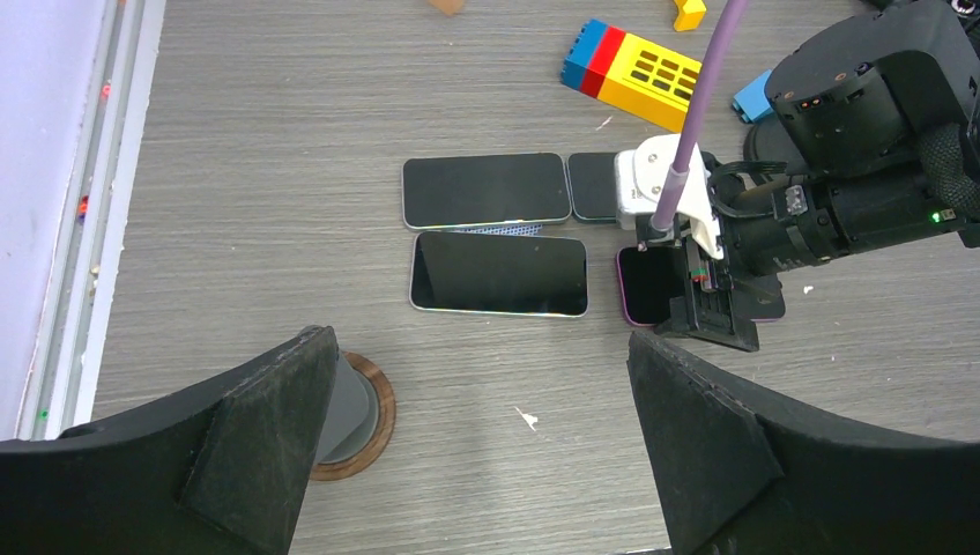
Straight-line range from the fingertips to the phone at column 491, row 274: 0.268m.
Distance from the fingertips to the yellow brick at column 651, row 75: 0.417m.
